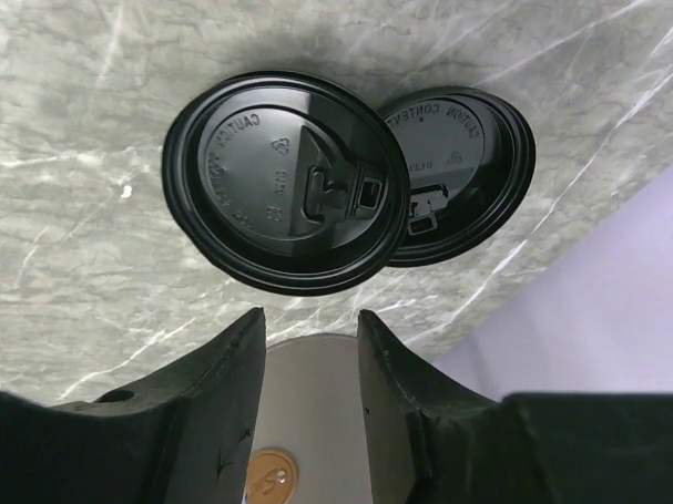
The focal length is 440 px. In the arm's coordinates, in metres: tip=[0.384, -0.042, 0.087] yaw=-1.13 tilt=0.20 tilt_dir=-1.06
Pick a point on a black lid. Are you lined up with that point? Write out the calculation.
Black lid: at (287, 180)
Going straight down, the gripper lands at: (291, 220)
Gap right in the image ≈ 0.000 m
Gap up in the image ≈ 0.017 m
Image right, in the arm's axes = (cos(yaw), sin(yaw)) = (cos(-1.13), sin(-1.13)) = (0.427, -0.904)
Image up, in the arm's axes = (-sin(yaw), cos(yaw)) = (0.904, 0.427)
Move = gap right × image right + gap up × image up = 0.000 × (0.427, -0.904) + 0.017 × (0.904, 0.427) = (0.015, 0.007) m
Goal = tip + move = (0.384, -0.042) + (0.015, 0.007) = (0.399, -0.035) m
Length of the move = √(0.015² + 0.007²) = 0.017 m
Lined up (within 0.02 m)? 0.017 < 0.02, so yes
